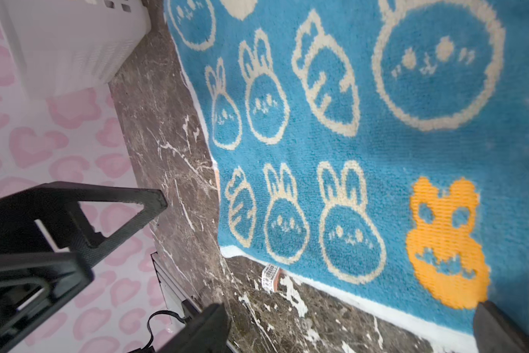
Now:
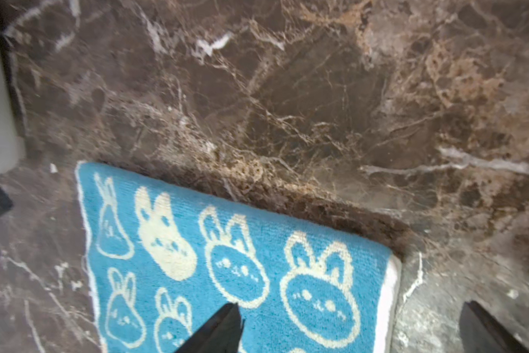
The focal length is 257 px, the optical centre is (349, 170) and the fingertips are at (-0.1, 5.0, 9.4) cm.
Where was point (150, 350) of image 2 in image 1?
[247, 138]
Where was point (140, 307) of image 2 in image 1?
[231, 86]
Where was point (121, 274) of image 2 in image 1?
[213, 69]
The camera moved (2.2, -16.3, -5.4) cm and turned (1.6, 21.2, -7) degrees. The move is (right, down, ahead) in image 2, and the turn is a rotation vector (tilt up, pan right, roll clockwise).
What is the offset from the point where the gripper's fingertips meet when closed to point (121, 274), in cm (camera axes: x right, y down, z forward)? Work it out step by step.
Match in image 1: (213, 69)
Lens distortion: small
Without the rotation = (213, 69) rotated by (-1.6, -21.2, 7) degrees = (77, 18)
Parallax in y = 18 - 274 = -256 px
Pixels from centre = 18 - 170 = -152 px
Depth = (focal length * move down - pixels from centre * move ahead) / parallax = (257 * (-16.3) - (-152) * (-5.4)) / (-256) = (-4189.1 - 820.8) / (-256) = -5009.9 / (-256) = 19.6 cm
Right of the camera ~ -17.5 cm
Down from the camera ~ 7.5 cm
From the fingertips = (right, down, depth) - fingertips = (-17.5, 7.5, 19.6) - (-0.1, 5.0, 9.4) = (-17.4, 2.5, 10.2) cm
Between the fingers? no
